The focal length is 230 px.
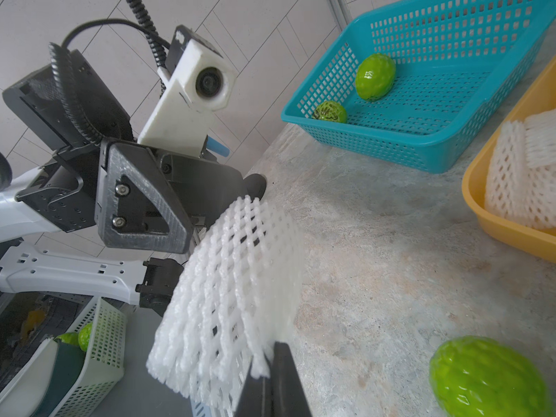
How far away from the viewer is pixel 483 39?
37.5 cm

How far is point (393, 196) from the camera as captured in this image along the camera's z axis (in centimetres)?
37.6

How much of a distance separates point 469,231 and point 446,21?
32.5 cm

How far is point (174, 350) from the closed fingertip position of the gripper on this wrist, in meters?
0.045

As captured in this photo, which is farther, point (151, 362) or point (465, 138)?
point (465, 138)

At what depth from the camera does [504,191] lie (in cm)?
24.8

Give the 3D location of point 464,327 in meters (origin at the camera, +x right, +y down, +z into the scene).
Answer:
(0.199, 0.119, 0.247)

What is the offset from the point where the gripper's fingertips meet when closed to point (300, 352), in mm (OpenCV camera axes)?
(35, 144, 243)

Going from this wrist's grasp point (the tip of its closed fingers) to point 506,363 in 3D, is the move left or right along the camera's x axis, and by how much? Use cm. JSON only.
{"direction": "right", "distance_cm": 17.7}

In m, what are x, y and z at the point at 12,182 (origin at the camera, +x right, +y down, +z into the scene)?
(-0.307, -0.028, 0.264)

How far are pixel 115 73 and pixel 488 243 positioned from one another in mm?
759

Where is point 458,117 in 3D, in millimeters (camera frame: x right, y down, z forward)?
(189, -88, 256)

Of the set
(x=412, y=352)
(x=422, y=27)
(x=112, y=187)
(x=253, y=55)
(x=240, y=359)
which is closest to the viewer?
(x=240, y=359)

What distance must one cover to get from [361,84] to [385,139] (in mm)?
234

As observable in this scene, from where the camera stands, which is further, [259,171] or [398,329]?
[259,171]

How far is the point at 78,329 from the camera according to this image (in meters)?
0.685

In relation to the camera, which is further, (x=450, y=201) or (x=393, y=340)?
(x=450, y=201)

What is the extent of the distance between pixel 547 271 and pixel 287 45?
2.324 feet

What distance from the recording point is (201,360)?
0.093 metres

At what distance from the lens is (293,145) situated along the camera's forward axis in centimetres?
63.2

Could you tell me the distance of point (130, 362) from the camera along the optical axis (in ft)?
1.902

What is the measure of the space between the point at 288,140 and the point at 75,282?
548 millimetres

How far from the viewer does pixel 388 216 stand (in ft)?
1.197

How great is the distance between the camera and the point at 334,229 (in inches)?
16.29

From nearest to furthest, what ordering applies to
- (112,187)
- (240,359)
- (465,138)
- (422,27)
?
(240,359), (112,187), (465,138), (422,27)

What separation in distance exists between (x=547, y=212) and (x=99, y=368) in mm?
822

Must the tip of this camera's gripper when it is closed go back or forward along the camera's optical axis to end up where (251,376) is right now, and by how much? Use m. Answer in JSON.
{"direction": "back", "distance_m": 0.021}
